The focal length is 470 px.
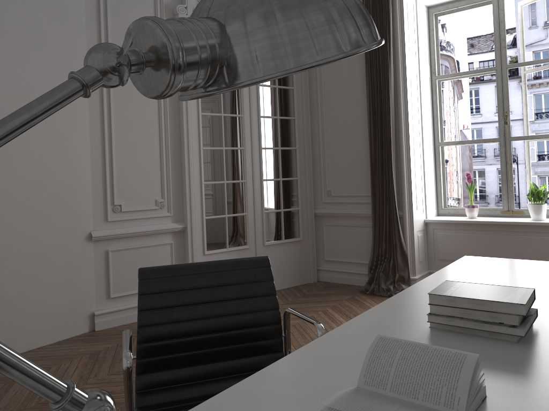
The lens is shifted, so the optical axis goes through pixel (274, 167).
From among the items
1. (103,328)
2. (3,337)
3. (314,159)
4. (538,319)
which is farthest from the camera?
(314,159)

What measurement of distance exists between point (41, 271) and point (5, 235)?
0.39m

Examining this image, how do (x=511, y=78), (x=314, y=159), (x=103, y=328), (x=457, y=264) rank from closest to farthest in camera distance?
(x=457, y=264)
(x=103, y=328)
(x=314, y=159)
(x=511, y=78)

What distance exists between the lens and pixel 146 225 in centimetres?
423

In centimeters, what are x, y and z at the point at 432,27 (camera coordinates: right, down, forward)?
(175, -155, 524)

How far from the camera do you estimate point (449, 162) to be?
7819 mm

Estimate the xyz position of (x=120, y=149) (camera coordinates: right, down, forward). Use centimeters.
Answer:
(-133, -16, 411)

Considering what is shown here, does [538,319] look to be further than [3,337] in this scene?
No

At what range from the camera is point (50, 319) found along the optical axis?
11.9ft

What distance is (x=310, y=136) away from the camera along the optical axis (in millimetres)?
5333

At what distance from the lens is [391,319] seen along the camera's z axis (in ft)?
4.92

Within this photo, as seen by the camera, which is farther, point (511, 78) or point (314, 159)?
point (511, 78)

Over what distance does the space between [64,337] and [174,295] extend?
8.63 feet

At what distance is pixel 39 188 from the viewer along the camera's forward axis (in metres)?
3.61

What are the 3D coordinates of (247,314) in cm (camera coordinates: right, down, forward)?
(-9, 52, 166)

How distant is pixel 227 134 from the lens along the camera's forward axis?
15.5 feet

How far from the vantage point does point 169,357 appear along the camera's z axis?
1.58 meters

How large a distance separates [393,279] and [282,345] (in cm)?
320

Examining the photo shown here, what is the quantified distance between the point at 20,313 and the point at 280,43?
3765 millimetres

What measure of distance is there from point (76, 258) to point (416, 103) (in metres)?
3.54

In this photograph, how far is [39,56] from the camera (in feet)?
12.0

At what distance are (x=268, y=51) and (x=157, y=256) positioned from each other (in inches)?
162

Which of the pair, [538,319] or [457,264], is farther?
[457,264]
